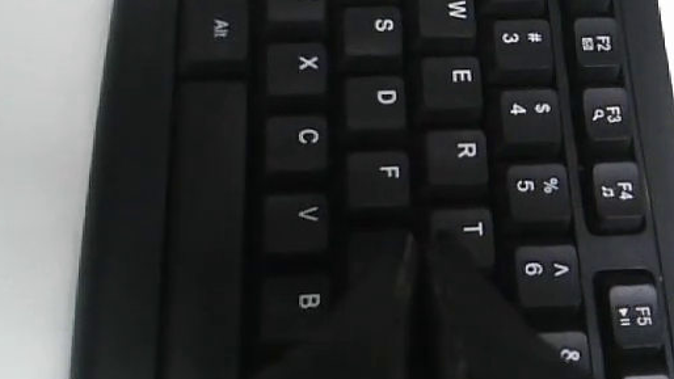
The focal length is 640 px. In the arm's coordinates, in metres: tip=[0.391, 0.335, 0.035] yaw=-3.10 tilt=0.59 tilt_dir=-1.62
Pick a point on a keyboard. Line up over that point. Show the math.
Keyboard: pixel (376, 39)
Going straight down, the gripper lands at: (409, 307)
Gap right in the image ≈ -0.009 m
Gap up in the image ≈ 0.064 m
Image right, in the arm's axes = (cos(yaw), sin(yaw)) = (cos(-3.10), sin(-3.10)) = (-0.999, -0.042)
Image up, in the arm's axes = (-sin(yaw), cos(yaw)) = (0.042, -0.999)
Move = gap right × image right + gap up × image up = -0.009 × (-0.999, -0.042) + 0.064 × (0.042, -0.999) = (0.012, -0.064) m
Goal = tip + move = (0.391, 0.335) + (0.012, -0.064) = (0.403, 0.271) m
Length of the move = √(0.012² + (-0.064)²) = 0.065 m
Lined up before moving (within 0.02 m)? 0.065 ≥ 0.02, so no
